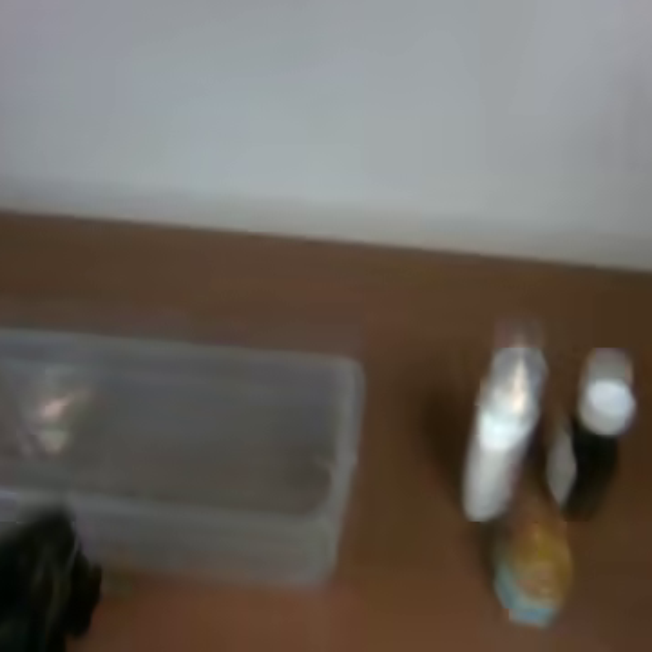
[request] To approach the white bottle at (511,388) from its side facing toward the gripper, should you come in from the left or right, in the camera's view?
[reply] left
[request] Which edge of the photo, right or left, is the white bottle at (511,388) farther from?
[reply] left
